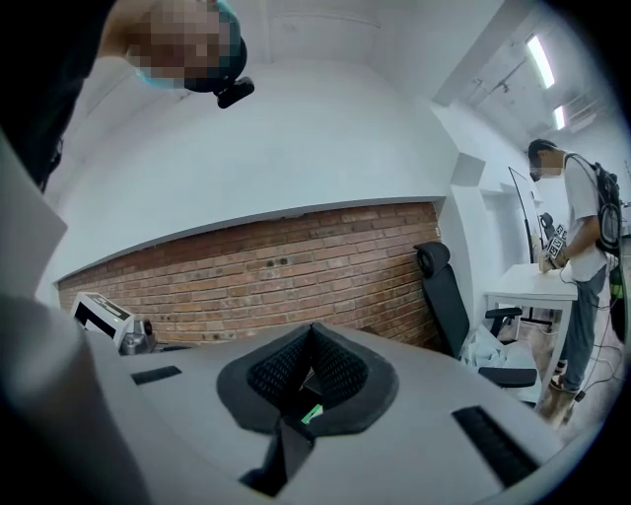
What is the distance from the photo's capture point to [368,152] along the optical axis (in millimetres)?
742

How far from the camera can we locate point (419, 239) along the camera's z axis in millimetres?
852

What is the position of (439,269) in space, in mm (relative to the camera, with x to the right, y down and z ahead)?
(685, 125, 651)

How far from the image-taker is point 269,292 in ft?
2.414

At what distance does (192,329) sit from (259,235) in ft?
2.289

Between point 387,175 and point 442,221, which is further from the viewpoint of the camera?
point 442,221

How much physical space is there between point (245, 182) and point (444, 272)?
3.858 feet

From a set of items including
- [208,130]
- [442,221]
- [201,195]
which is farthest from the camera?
[442,221]

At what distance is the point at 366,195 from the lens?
0.704m

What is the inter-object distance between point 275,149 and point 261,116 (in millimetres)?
315

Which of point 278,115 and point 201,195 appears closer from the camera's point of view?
point 201,195

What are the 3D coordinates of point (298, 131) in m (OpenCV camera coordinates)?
(-0.079, -0.657, 0.722)

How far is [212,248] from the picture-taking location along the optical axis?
0.740 meters

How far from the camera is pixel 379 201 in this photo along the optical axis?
2.479 feet

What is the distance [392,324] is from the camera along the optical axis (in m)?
0.759

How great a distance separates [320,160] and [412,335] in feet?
3.878

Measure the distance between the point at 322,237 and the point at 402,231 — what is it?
51.7cm

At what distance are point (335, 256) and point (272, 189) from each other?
469 millimetres

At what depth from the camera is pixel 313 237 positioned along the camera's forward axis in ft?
2.609

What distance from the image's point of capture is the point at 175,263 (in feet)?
2.307

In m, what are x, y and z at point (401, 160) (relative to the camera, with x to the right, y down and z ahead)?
(0.555, -0.535, 0.760)

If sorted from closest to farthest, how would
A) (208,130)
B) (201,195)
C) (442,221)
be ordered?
(201,195) < (208,130) < (442,221)

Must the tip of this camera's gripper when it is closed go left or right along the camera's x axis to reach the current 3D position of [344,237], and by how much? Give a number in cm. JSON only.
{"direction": "right", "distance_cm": 18.7}

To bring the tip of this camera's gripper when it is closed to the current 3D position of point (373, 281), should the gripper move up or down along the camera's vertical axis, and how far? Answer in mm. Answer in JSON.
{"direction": "down", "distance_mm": 145}

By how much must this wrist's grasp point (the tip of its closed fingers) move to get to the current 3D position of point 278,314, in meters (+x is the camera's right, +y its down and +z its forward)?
(-0.168, 0.300, 0.617)

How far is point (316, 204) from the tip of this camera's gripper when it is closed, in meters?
0.622
